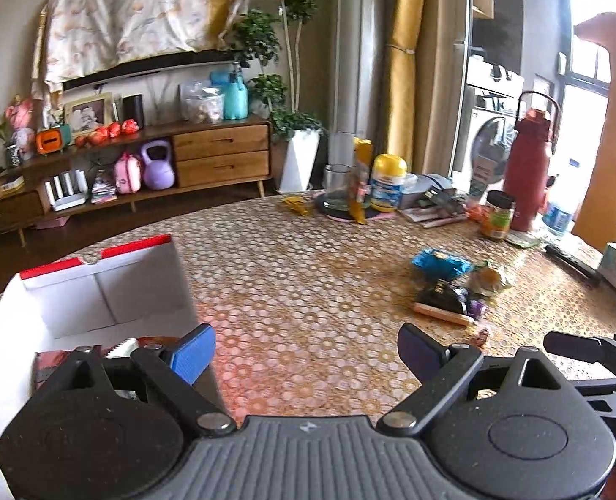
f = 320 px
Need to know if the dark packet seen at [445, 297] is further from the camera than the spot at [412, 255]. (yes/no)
No.
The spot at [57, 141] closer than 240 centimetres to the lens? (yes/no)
Yes.
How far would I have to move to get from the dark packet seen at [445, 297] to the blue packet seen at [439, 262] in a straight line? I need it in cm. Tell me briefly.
They're about 6.8 centimetres apart.
